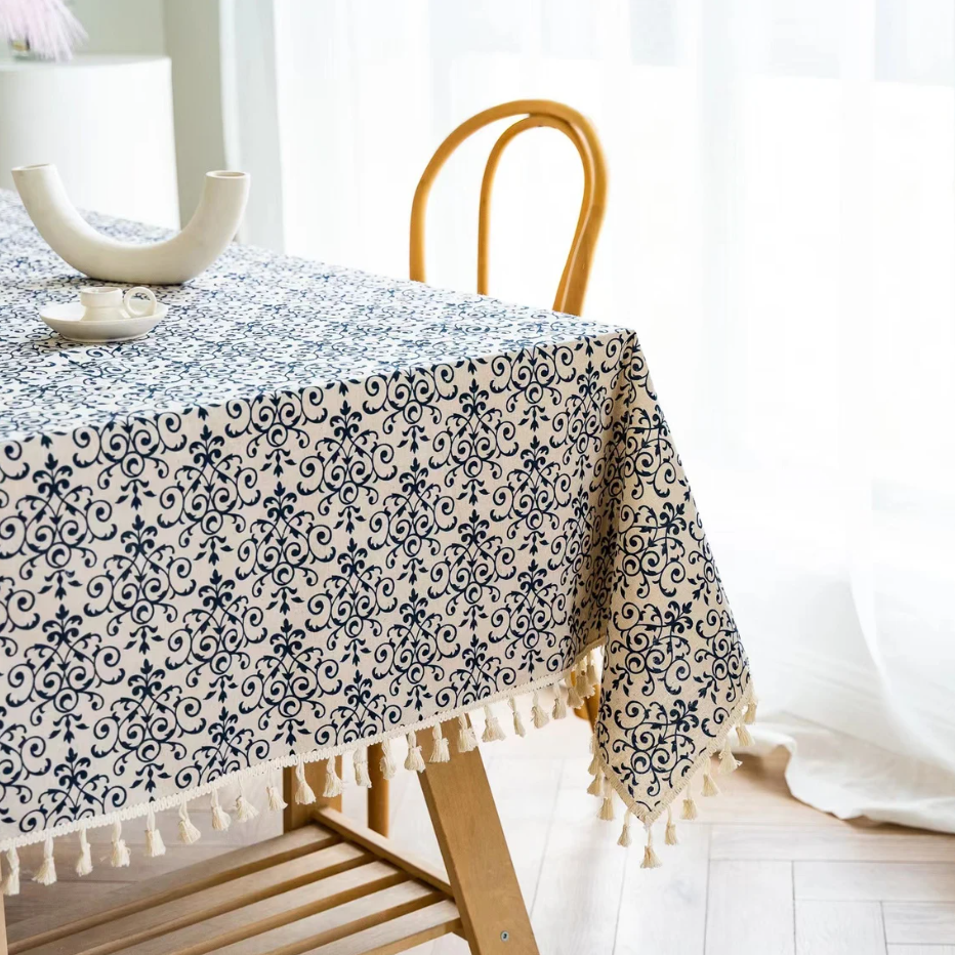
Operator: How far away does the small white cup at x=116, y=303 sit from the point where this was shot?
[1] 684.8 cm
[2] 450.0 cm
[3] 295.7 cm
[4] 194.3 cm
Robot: [4]
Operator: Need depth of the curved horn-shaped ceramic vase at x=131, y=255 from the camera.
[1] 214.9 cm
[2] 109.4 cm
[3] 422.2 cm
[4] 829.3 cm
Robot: [1]
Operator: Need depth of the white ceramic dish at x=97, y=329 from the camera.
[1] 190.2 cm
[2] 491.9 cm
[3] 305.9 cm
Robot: [1]
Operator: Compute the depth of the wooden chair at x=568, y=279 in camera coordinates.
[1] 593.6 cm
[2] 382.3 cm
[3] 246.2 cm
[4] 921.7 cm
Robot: [3]
